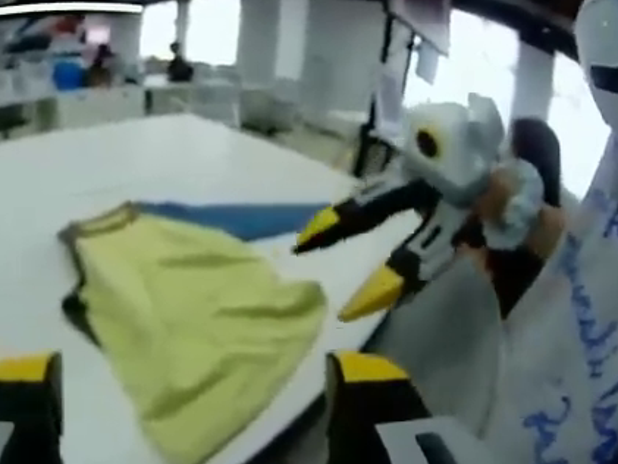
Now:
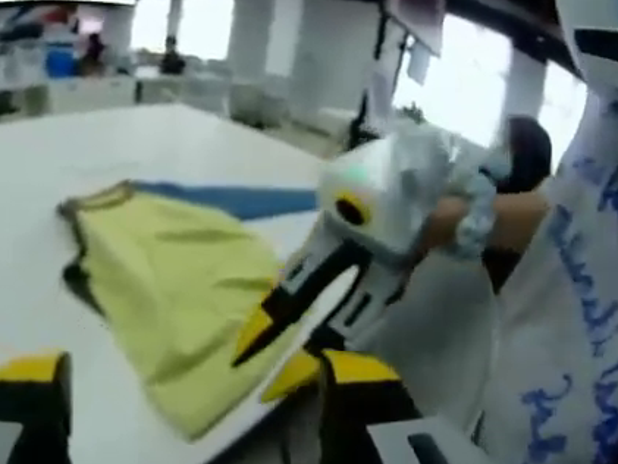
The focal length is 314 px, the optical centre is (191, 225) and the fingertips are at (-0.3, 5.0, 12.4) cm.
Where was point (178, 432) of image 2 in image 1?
out of view
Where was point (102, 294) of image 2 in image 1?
[99, 325]
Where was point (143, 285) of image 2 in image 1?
[141, 316]
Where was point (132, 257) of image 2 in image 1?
[131, 286]
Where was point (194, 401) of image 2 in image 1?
[189, 436]
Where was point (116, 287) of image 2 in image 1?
[115, 315]
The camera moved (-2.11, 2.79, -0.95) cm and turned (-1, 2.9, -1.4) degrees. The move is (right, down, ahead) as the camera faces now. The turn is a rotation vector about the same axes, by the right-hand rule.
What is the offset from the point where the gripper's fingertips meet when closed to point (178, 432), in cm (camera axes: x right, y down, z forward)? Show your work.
Match in image 1: out of view, so can't triangulate
Estimated depth ≈ 22.5 cm
Right of the camera ≈ -1.1 cm
Down from the camera ≈ 17.7 cm
From the fingertips = (right, down, depth) − fingertips = (-1.1, 17.7, 22.5) − (-0.3, 5.0, 12.4) = (-0.8, 12.7, 10.1) cm
Between the fingers? no
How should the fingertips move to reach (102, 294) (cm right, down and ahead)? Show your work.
Match in image 1: (99, 325)
Lens distortion: too large to triangulate
Estimated depth ≈ 34.8 cm
Right of the camera ≈ -10.4 cm
Down from the camera ≈ 8.0 cm
From the fingertips = (right, down, depth) − fingertips = (-10.4, 8.0, 34.8) − (-0.3, 5.0, 12.4) = (-10.1, 3.0, 22.4) cm
Between the fingers? no
